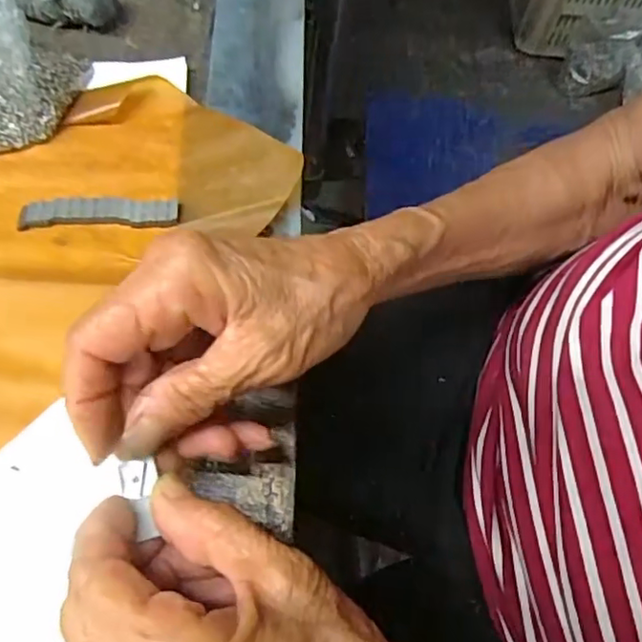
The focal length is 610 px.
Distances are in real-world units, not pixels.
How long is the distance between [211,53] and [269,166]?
0.372ft

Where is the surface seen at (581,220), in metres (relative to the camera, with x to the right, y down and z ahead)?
(0.128, -0.049, 0.310)

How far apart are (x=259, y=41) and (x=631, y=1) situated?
1278mm

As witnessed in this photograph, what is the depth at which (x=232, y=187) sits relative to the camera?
11.66 inches

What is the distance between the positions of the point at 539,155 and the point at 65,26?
278mm

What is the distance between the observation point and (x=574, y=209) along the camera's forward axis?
30.6 cm

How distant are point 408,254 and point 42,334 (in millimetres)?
154

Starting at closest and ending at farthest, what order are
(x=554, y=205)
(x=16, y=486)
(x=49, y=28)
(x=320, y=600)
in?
(x=320, y=600) → (x=16, y=486) → (x=554, y=205) → (x=49, y=28)

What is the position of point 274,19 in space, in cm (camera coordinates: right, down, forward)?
(-2.9, -18.2, 38.5)

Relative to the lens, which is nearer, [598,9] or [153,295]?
[153,295]

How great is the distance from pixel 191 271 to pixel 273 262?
2.9 centimetres

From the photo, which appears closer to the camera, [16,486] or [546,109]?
[16,486]

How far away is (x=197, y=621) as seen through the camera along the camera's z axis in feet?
0.46

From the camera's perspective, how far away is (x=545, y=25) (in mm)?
1425

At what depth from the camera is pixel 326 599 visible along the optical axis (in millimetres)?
164

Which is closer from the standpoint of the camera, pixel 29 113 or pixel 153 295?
pixel 153 295

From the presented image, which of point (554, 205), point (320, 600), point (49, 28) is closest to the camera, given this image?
point (320, 600)

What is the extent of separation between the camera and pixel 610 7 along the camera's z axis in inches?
53.46

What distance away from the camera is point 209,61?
1.183ft

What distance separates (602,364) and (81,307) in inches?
8.40

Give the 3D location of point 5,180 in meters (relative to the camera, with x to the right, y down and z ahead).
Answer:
(-0.158, -0.070, 0.306)

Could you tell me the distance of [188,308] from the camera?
190 mm

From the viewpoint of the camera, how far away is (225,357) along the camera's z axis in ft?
0.64
